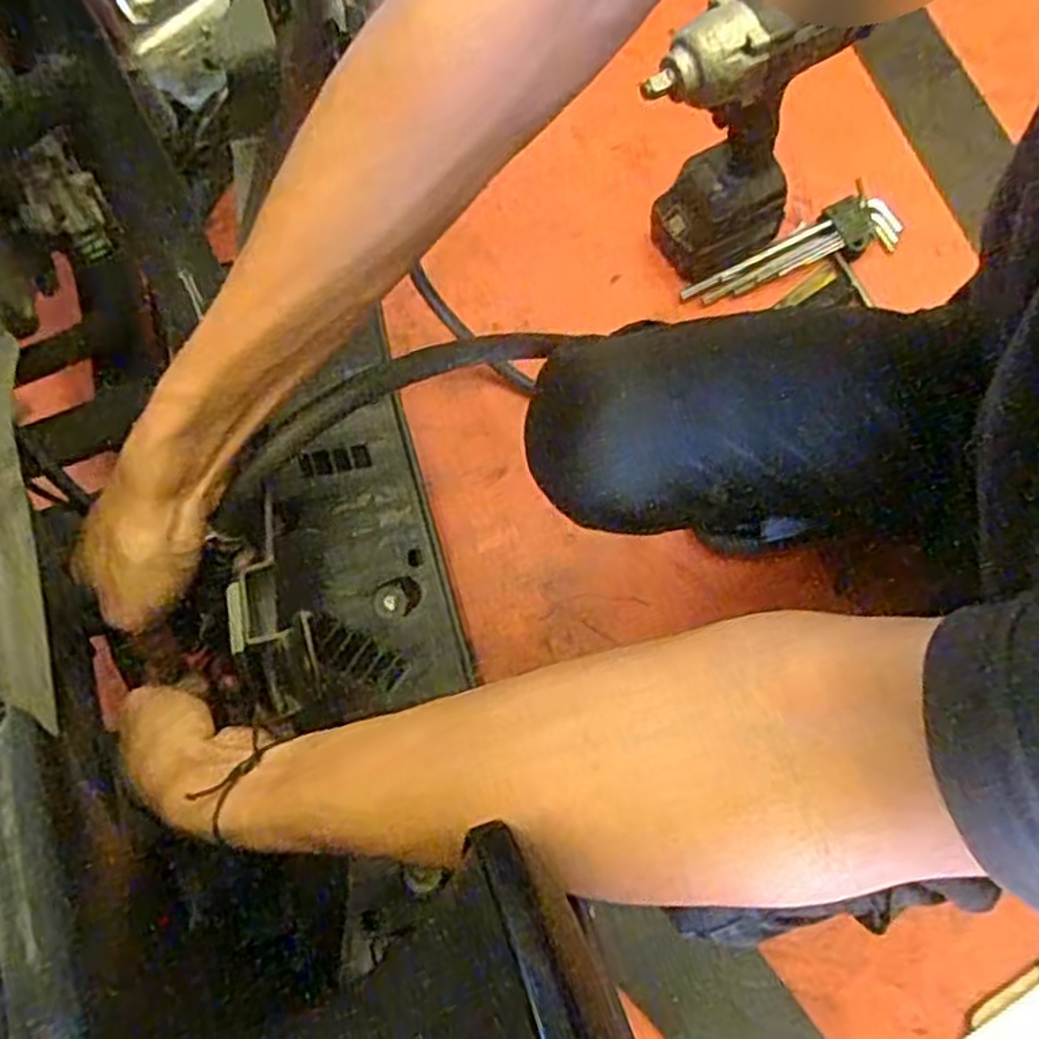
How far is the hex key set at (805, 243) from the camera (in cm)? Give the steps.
Edge pixels: (679, 295), (902, 229)
Actual size ~ 22.8 cm
Size in the image = sqrt((902 - 679)**2 + (295 - 229)**2) = 233 px
Focal length ~ 830 px
Depth = focal length * actual size / size in the image = 830 * 22.8 / 233 = 81.2 cm
